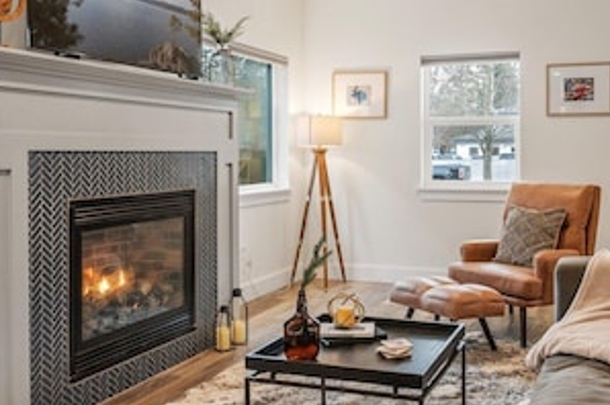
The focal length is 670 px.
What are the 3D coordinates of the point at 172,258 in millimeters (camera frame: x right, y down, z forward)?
(-682, 293, 3730)

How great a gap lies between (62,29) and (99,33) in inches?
8.8

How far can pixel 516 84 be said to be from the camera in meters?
5.31

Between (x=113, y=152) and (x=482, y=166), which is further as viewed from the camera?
(x=482, y=166)

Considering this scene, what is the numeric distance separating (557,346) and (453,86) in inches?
140

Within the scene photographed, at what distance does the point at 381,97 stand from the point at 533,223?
1.97 metres

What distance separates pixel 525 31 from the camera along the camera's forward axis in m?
5.16

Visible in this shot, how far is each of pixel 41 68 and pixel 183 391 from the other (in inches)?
61.8

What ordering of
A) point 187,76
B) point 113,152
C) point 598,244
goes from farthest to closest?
point 598,244
point 187,76
point 113,152

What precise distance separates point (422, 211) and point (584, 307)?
115 inches

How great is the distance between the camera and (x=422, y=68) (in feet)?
18.3

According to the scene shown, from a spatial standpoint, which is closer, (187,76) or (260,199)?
(187,76)

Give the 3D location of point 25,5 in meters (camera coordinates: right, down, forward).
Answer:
(-1.21, -0.88, 3.13)

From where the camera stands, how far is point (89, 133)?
312 centimetres

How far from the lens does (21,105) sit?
2.79 meters

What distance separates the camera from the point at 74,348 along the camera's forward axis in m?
3.08

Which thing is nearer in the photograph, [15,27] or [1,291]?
[1,291]

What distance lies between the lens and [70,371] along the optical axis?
120 inches

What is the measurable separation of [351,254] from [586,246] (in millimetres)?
2252

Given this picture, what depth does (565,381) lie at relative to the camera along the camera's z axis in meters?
2.03

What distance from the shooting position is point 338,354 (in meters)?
2.46

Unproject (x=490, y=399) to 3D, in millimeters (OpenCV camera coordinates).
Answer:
(824, 871, 2931)

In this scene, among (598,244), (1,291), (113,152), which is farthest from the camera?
(598,244)
